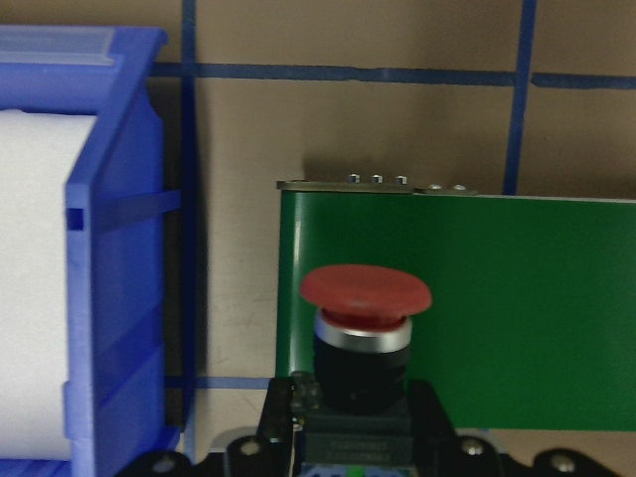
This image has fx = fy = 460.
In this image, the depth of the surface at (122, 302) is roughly 276 millimeters.
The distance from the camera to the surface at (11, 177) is 312 millimeters.
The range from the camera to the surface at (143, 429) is 323 millimeters.
